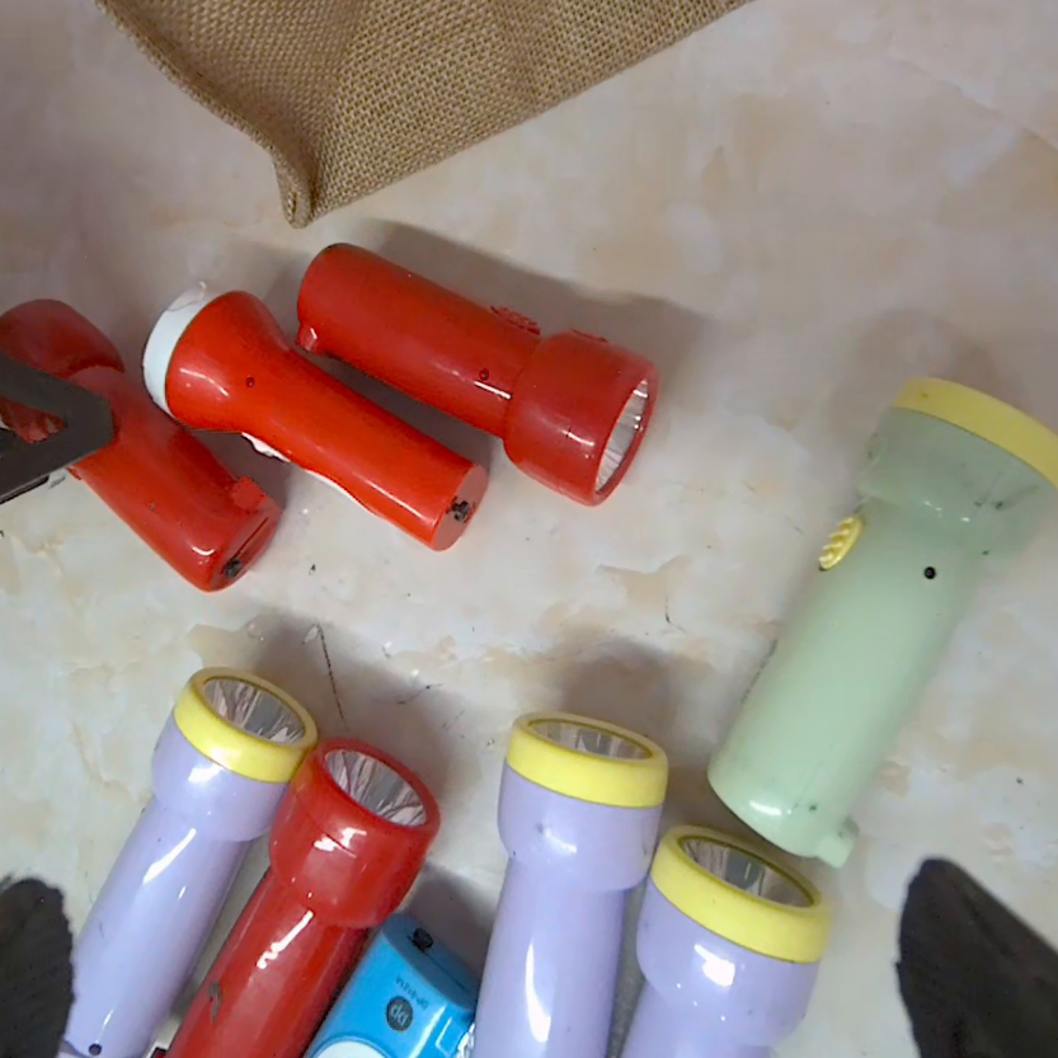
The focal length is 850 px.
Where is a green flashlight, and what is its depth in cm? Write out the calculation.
Pixel: (967, 469)
Edges: (753, 828), (1003, 403)
Apparent span = √((1003 - 753)² + (828 - 403)²) = 493 px
True span ≈ 12.2 cm
Distance = focal length · true span / apparent span = 850 · 12.2 / 493 = 21.0 cm
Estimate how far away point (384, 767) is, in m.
0.28
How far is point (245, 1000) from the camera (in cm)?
25.1
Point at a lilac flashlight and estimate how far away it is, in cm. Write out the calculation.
Pixel: (586, 775)
Edges: (487, 965), (615, 984)
Apparent span = √((615 - 487)² + (984 - 965)²) = 129 px
True span ≈ 3.5 cm
Distance = focal length · true span / apparent span = 850 · 3.5 / 129 = 23.1 cm
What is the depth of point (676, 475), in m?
0.28
